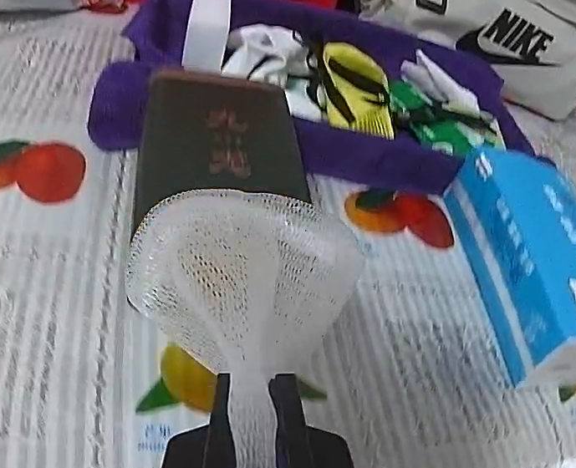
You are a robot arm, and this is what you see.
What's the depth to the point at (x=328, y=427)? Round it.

22 centimetres

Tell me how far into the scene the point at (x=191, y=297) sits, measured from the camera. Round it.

14 centimetres

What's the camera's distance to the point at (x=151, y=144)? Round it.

23 centimetres

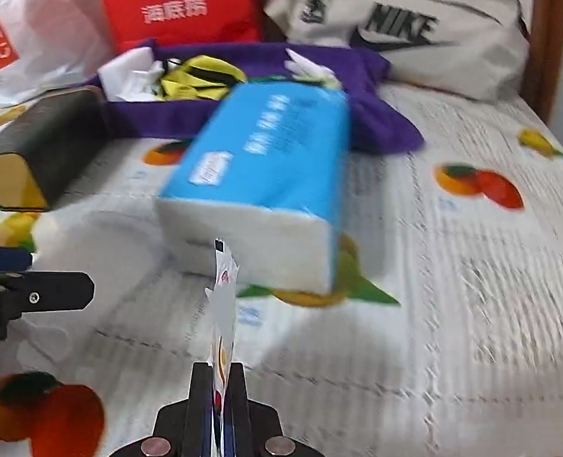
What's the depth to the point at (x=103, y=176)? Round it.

29 centimetres

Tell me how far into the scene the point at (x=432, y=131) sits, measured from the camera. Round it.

34 centimetres

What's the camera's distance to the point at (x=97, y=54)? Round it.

50 centimetres

